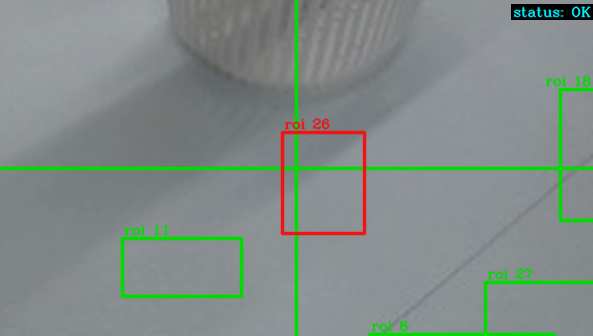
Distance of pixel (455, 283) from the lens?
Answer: Around 25.6 cm
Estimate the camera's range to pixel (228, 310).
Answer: Around 23.5 cm
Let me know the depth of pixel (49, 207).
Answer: Around 24.6 cm
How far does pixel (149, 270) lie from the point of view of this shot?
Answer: Around 23.8 cm
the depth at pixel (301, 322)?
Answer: Around 23.7 cm
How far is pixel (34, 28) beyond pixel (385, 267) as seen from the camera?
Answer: Around 4.1 cm
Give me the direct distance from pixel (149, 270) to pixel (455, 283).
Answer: Around 11.5 cm
